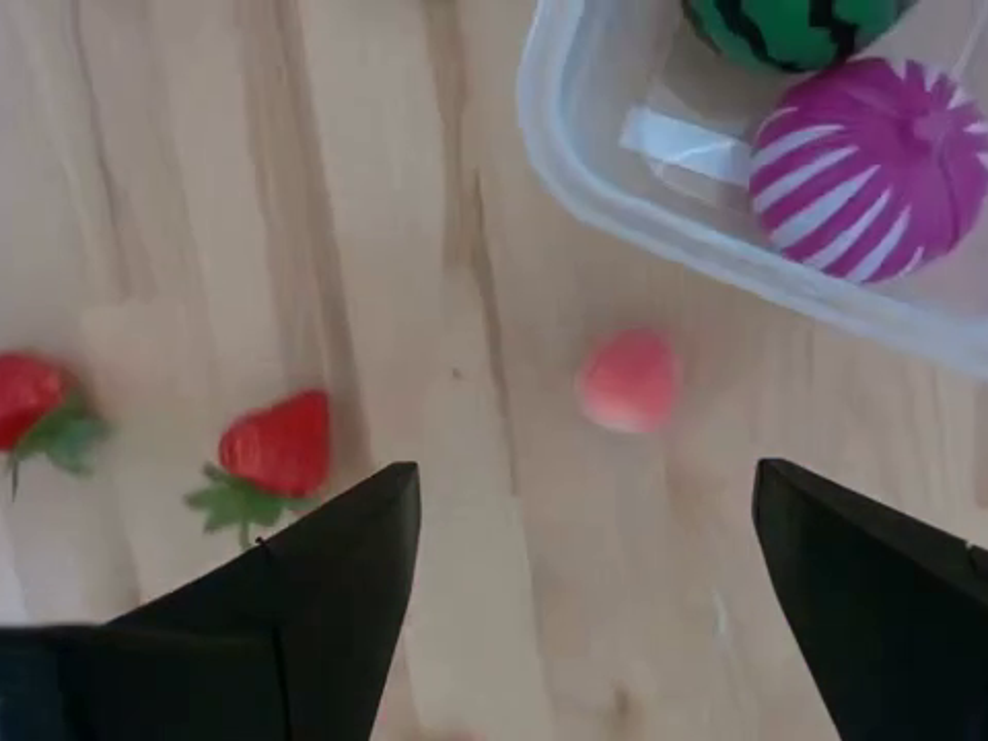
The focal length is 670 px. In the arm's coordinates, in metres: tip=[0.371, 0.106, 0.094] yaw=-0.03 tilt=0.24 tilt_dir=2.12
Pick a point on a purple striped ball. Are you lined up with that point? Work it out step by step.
Purple striped ball: at (873, 155)
Spot straight below the gripper: (597, 400)
Gap right in the picture ≈ 0.061 m
Gap up in the picture ≈ 0.062 m
Picture right, in the arm's axes = (cos(yaw), sin(yaw)) = (cos(-0.03), sin(-0.03)) = (1.000, -0.030)
Picture up, in the arm's axes = (-sin(yaw), cos(yaw)) = (0.030, 1.000)
Move = gap right · picture right + gap up · picture up = 0.061 · (1.000, -0.030) + 0.062 · (0.030, 1.000) = (0.063, 0.060) m
Target = tip + move = (0.371, 0.106) + (0.063, 0.060) = (0.434, 0.166) m
Distance to move = √(0.063² + 0.060²) = 0.087 m
Lined up (within 0.02 m)? 0.087 ≥ 0.02, so no
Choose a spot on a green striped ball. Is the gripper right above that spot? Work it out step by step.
Green striped ball: at (777, 33)
Spot straight below the gripper: (597, 400)
Gap right in the picture ≈ 0.037 m
Gap up in the picture ≈ 0.087 m
Picture right, in the arm's axes = (cos(yaw), sin(yaw)) = (cos(-0.03), sin(-0.03)) = (1.000, -0.030)
Picture up, in the arm's axes = (-sin(yaw), cos(yaw)) = (0.030, 1.000)
Move = gap right · picture right + gap up · picture up = 0.037 · (1.000, -0.030) + 0.087 · (0.030, 1.000) = (0.040, 0.086) m
Target = tip + move = (0.371, 0.106) + (0.040, 0.086) = (0.411, 0.192) m
Distance to move = √(0.040² + 0.086²) = 0.095 m
Lined up (within 0.02 m)? 0.095 ≥ 0.02, so no
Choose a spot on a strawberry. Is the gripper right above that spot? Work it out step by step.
Strawberry: at (274, 449)
Spot straight below the gripper: (597, 400)
Gap right in the picture ≈ -0.095 m
Gap up in the picture ≈ -0.018 m
Picture right, in the arm's axes = (cos(yaw), sin(yaw)) = (cos(-0.03), sin(-0.03)) = (1.000, -0.030)
Picture up, in the arm's axes = (-sin(yaw), cos(yaw)) = (0.030, 1.000)
Move = gap right · picture right + gap up · picture up = -0.095 · (1.000, -0.030) + (-0.018) · (0.030, 1.000) = (-0.096, -0.015) m
Target = tip + move = (0.371, 0.106) + (-0.096, -0.015) = (0.275, 0.091) m
Distance to move = √((-0.096)² + (-0.015)²) = 0.097 m
Lined up (within 0.02 m)? 0.097 ≥ 0.02, so no
